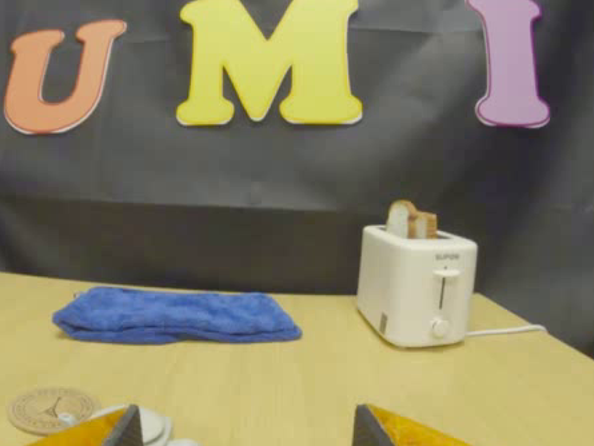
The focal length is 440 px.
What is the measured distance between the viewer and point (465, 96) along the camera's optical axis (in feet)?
2.42

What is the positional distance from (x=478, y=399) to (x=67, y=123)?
2.923 ft

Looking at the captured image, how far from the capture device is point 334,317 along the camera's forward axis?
28.14 inches

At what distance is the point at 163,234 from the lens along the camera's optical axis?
2.703ft

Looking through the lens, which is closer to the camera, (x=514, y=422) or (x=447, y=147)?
(x=514, y=422)

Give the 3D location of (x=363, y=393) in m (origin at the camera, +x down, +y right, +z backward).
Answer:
(0.211, 0.079, -0.454)

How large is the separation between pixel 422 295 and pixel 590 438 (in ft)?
1.01

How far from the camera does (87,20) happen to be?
0.79 meters

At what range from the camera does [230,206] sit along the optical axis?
80.9 cm

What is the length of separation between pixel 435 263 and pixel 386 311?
10.9cm

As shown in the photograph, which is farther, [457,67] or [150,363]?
[457,67]

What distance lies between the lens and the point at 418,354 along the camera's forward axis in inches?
22.22

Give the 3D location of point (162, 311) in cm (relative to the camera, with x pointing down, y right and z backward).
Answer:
(14.4, -19.3, -60.6)

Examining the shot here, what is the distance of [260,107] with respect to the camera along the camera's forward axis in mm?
789

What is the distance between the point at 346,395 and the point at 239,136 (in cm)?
55.2

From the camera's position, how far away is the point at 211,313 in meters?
0.64

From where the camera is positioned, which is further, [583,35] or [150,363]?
[583,35]

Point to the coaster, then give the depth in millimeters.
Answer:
(51, 409), 337 millimeters
